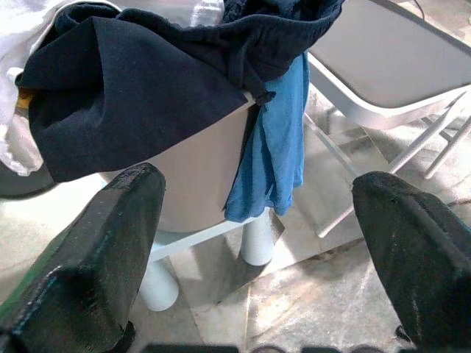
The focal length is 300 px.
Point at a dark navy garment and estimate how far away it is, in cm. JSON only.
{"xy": [128, 82], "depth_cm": 19.6}
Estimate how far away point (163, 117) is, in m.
0.22
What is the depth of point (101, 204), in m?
0.07
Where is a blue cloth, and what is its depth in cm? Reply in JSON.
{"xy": [272, 165], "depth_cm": 34.4}
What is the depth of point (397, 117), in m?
0.49
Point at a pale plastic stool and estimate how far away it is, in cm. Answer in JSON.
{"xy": [204, 190], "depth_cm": 40.4}
